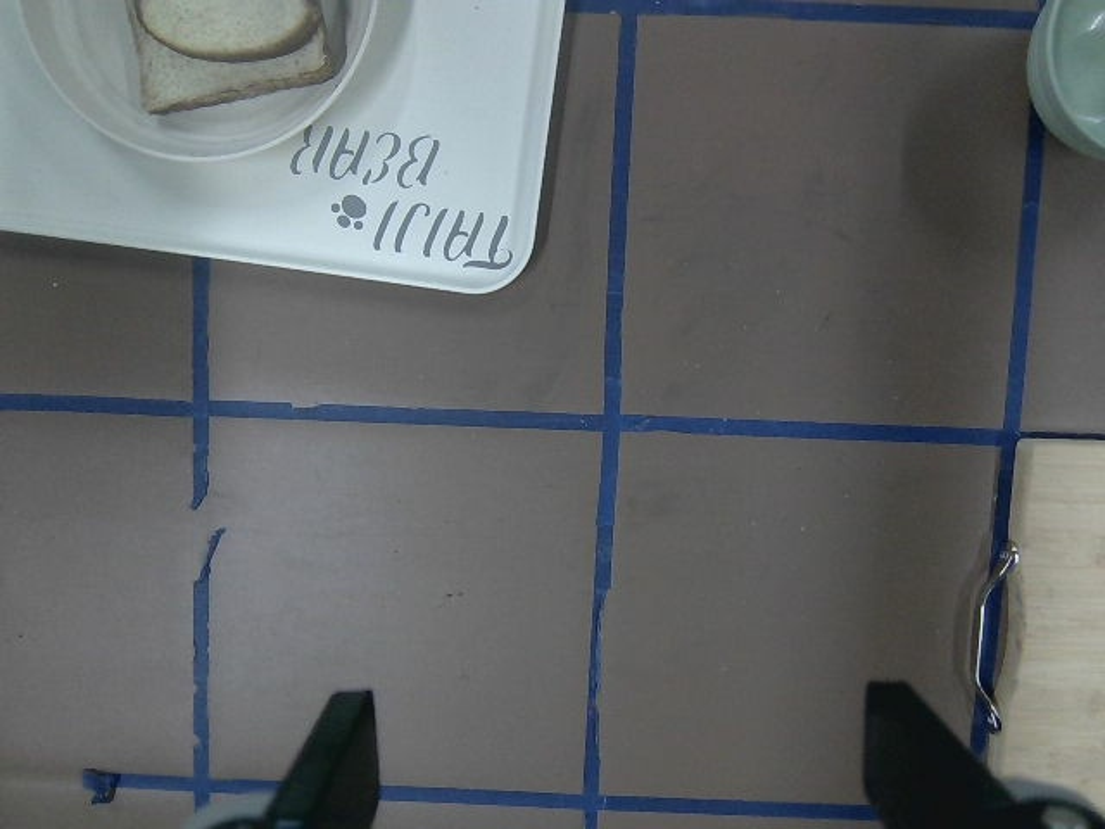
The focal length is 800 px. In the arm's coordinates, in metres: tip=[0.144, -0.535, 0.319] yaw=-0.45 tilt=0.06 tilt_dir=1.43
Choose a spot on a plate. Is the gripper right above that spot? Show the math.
Plate: at (242, 130)
Going straight down, the gripper lands at: (587, 489)
Error right in the picture ≈ -0.198 m
Error up in the picture ≈ 0.215 m
Picture right, in the arm's axes = (cos(yaw), sin(yaw)) = (cos(-0.45), sin(-0.45)) = (0.900, -0.435)
Picture up, in the arm's axes = (-sin(yaw), cos(yaw)) = (0.435, 0.900)
Move = error right · picture right + error up · picture up = -0.198 · (0.900, -0.435) + 0.215 · (0.435, 0.900) = (-0.085, 0.280) m
New position = tip + move = (0.144, -0.535) + (-0.085, 0.280) = (0.059, -0.255) m
Distance to move = √((-0.085)² + 0.280²) = 0.293 m
Lined up (within 0.02 m)? 0.293 ≥ 0.02, so no
